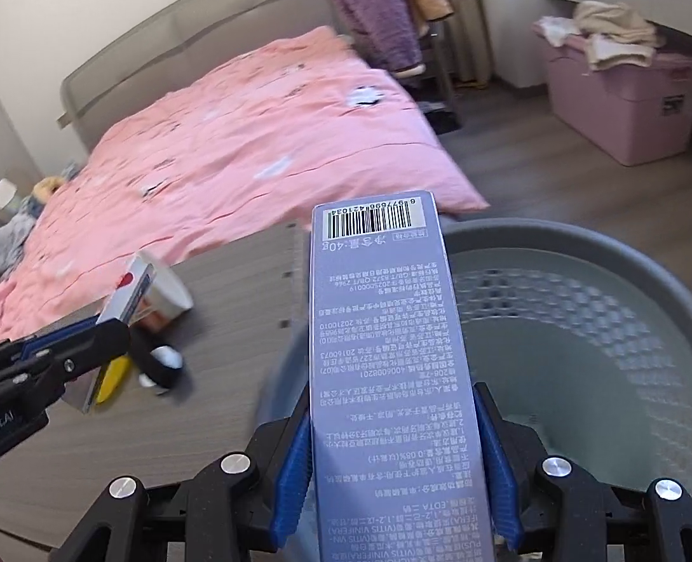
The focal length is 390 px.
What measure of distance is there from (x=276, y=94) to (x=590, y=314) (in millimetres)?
1114

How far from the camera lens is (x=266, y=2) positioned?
176.4cm

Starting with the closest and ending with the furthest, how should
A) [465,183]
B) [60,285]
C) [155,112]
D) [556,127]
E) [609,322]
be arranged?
[609,322] → [465,183] → [60,285] → [556,127] → [155,112]

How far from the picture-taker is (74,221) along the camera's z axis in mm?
1105

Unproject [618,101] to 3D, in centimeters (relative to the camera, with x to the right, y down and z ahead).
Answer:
(91.9, -64.3, 100.5)

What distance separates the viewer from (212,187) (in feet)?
2.529

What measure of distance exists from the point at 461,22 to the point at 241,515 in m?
2.289

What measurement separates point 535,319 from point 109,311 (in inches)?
11.18

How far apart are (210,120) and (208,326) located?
115.7 centimetres

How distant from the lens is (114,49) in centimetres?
180.5

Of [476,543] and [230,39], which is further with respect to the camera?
[230,39]

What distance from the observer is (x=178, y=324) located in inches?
13.35

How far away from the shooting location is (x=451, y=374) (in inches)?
3.83

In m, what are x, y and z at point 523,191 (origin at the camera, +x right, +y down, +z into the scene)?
(0.616, -0.321, 1.243)

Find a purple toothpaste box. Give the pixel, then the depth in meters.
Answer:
(396, 408), 0.095 meters

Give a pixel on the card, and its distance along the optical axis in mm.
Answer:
(132, 286), 176 mm

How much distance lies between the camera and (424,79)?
1.849 m

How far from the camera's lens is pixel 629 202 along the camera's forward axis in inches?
40.75

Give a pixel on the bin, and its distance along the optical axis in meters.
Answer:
(681, 312), 0.155 meters

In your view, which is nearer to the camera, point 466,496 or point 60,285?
point 466,496
